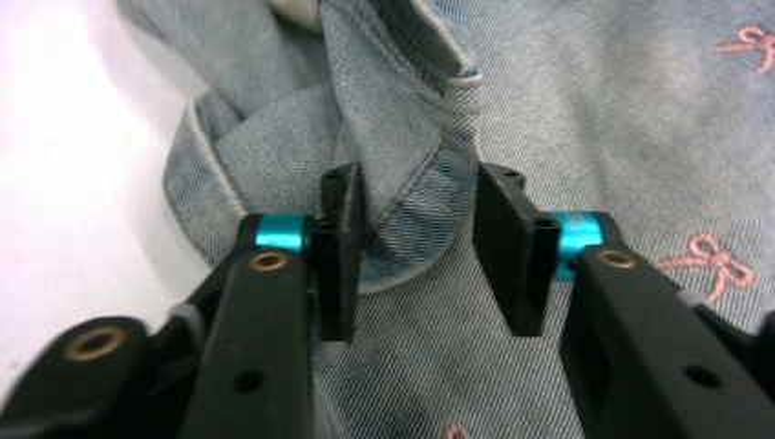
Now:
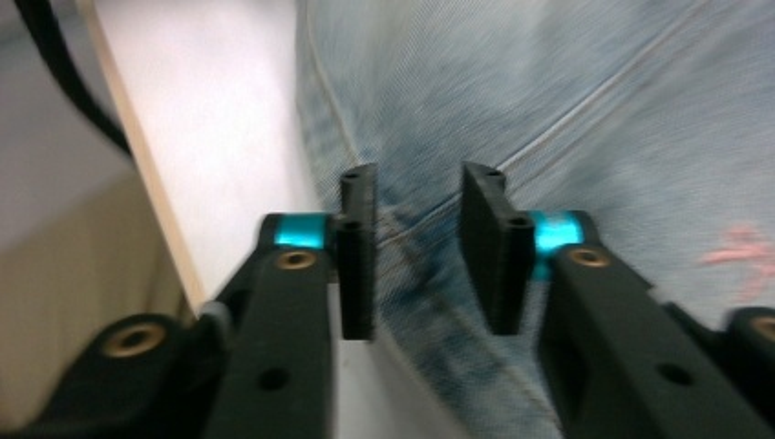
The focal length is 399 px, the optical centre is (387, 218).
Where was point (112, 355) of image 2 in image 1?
on the gripper
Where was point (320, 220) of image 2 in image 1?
on the gripper
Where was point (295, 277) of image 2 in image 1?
on the gripper
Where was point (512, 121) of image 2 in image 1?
[275, 95]
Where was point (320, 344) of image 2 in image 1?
on the gripper
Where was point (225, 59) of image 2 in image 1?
out of view
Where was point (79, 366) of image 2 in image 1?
on the gripper
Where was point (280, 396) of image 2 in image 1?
on the gripper
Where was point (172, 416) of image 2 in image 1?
on the gripper
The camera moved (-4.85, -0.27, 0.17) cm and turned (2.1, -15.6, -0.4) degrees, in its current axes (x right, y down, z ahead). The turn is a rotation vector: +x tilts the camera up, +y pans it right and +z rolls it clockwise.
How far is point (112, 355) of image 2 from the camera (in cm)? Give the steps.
Match in image 1: it moves with the camera, so can't triangulate
Estimated depth ≈ 5.3 cm
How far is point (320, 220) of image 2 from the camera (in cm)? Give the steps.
Match in image 1: it moves with the camera, so can't triangulate
Estimated depth ≈ 8.7 cm
